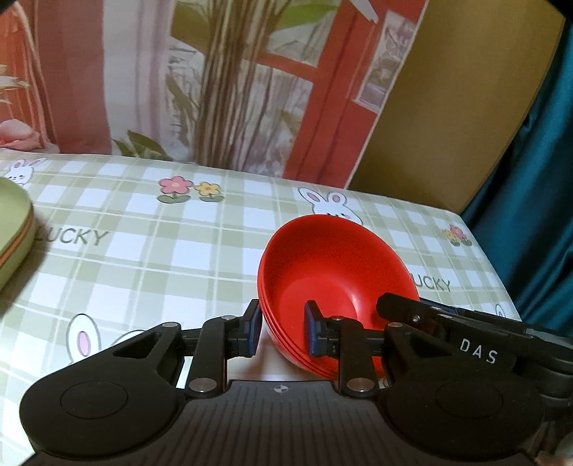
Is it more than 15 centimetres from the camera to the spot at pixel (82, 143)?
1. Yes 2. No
1. Yes
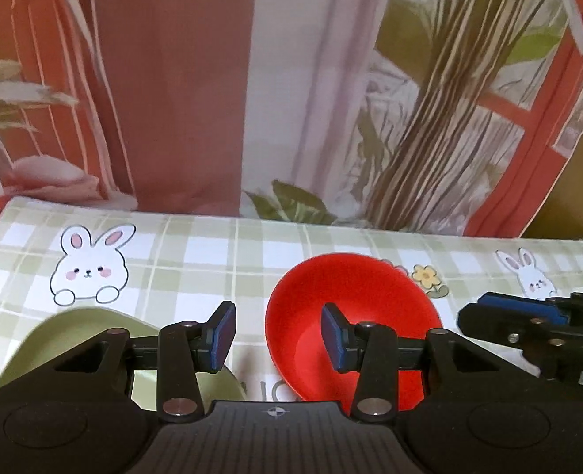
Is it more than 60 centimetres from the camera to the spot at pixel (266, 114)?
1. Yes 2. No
2. No
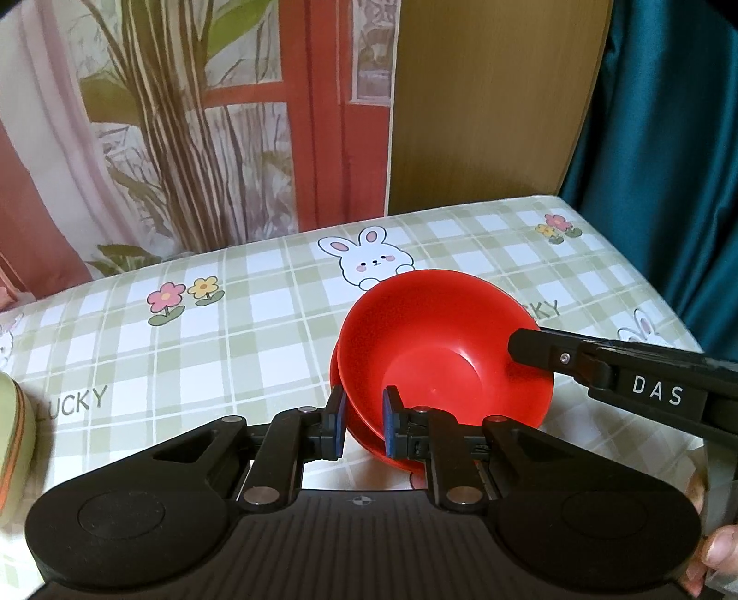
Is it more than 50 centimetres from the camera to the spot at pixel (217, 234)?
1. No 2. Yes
1. No
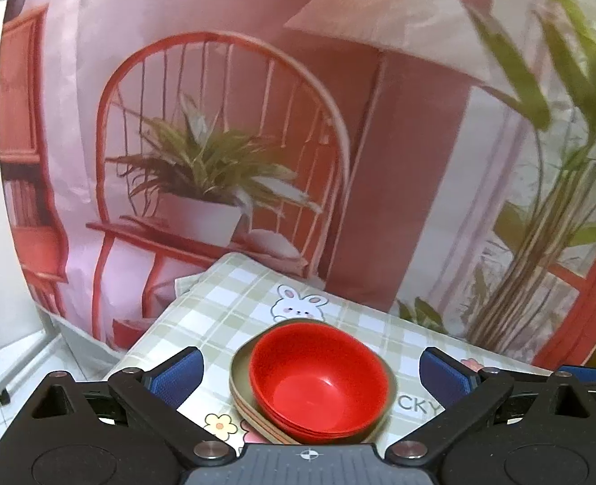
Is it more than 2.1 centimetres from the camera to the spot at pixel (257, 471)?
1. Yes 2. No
1. Yes
